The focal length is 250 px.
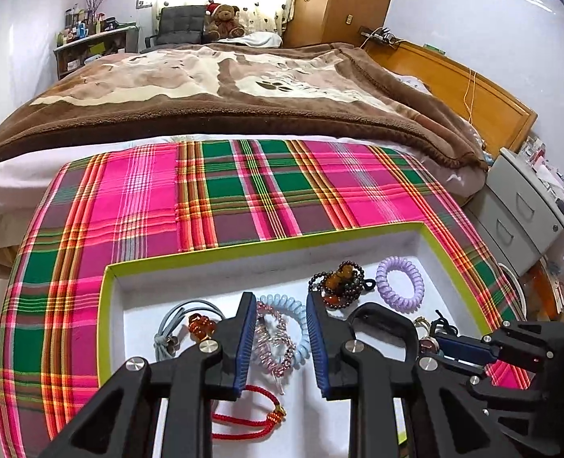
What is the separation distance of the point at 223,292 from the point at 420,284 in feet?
0.56

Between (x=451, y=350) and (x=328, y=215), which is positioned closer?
(x=451, y=350)

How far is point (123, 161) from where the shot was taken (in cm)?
24.7

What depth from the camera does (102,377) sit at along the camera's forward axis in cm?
8.7

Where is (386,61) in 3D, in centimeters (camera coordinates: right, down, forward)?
(77.6, -125.5, 140.6)

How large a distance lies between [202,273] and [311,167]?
19.9 cm

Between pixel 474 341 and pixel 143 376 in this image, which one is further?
pixel 474 341

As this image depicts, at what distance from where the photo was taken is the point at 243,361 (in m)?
0.08

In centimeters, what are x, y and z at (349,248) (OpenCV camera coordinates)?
(5.7, 1.6, 20.2)

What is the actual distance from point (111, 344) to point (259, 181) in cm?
21.1

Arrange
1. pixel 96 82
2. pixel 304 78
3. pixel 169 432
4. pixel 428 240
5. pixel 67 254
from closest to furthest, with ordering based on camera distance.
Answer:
pixel 169 432
pixel 67 254
pixel 428 240
pixel 96 82
pixel 304 78

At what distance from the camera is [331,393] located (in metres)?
0.07

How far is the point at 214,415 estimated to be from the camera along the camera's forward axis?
10.7 cm

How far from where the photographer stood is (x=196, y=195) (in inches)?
9.18

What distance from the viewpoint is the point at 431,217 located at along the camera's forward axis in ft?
0.93

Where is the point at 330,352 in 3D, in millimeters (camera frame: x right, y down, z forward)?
(16, 42, 75)

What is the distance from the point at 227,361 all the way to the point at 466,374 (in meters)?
0.15

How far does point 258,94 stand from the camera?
649mm

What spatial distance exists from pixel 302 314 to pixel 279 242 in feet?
0.17

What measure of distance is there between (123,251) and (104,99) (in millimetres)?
583

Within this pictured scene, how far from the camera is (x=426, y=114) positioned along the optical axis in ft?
2.57

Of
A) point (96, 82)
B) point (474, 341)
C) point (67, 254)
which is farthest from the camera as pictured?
point (96, 82)
